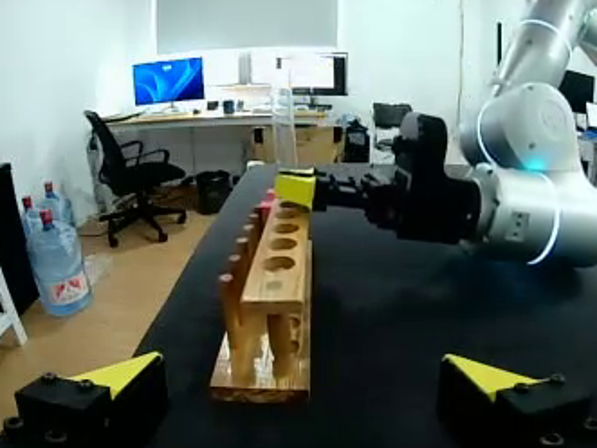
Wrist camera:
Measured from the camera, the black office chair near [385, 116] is 241.5 cm away.
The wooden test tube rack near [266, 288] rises 8.6 cm from the table.
